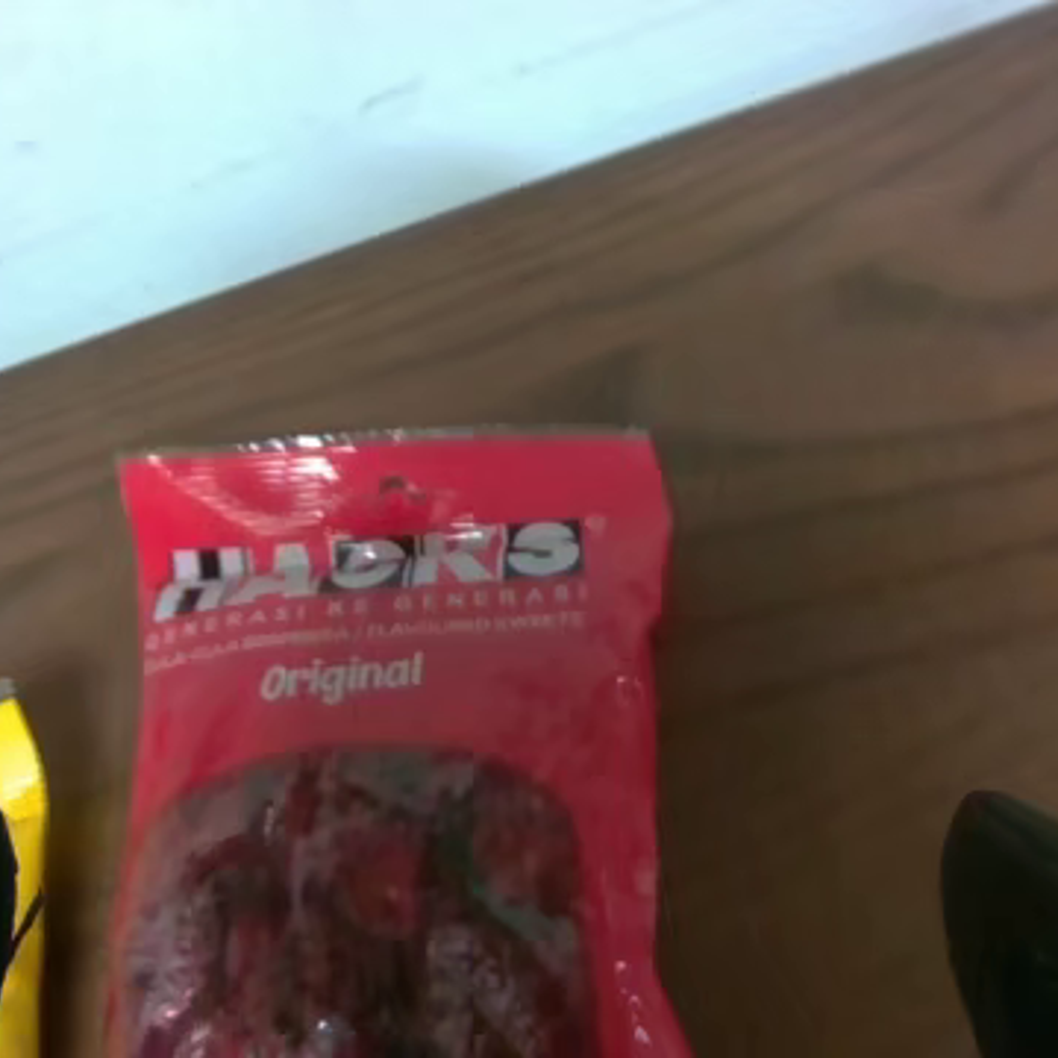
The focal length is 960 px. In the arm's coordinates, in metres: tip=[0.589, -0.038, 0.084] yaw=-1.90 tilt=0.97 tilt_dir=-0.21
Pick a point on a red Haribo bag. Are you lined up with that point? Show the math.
Red Haribo bag: pixel (392, 868)
Spot straight below the gripper: (527, 944)
Offset right in the image ≈ -0.021 m
Offset up in the image ≈ 0.012 m
Image right, in the arm's axes = (cos(yaw), sin(yaw)) = (cos(-1.90), sin(-1.90)) = (-0.323, -0.946)
Image up, in the arm's axes = (-sin(yaw), cos(yaw)) = (0.946, -0.323)
Move = offset right × image right + offset up × image up = -0.021 × (-0.323, -0.946) + 0.012 × (0.946, -0.323) = (0.018, 0.016) m
Target = tip + move = (0.589, -0.038) + (0.018, 0.016) = (0.607, -0.022) m
Length of the move = √(0.018² + 0.016²) = 0.024 m
Lined up (within 0.02 m)? 0.024 ≥ 0.02, so no
